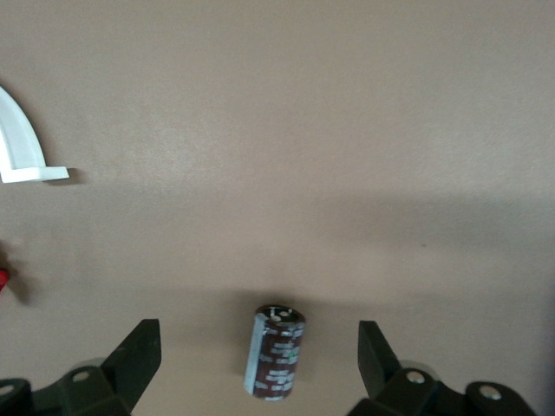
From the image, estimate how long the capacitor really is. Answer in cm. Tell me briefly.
I'd say 5.2 cm.
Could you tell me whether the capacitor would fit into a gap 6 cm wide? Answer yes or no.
Yes
